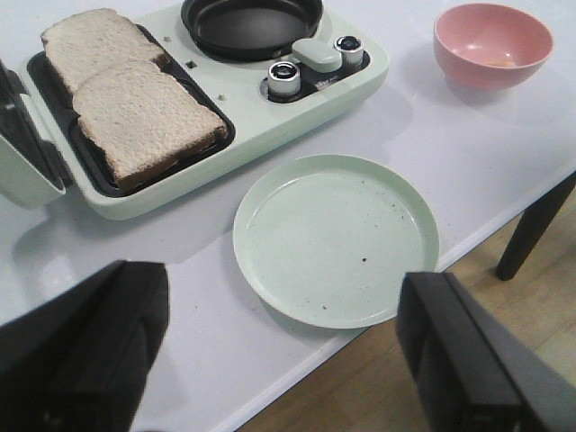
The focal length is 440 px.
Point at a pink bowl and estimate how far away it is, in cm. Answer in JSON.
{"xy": [492, 47], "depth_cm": 56.4}
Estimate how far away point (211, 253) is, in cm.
40.8
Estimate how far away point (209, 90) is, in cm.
46.0
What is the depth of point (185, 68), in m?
0.481
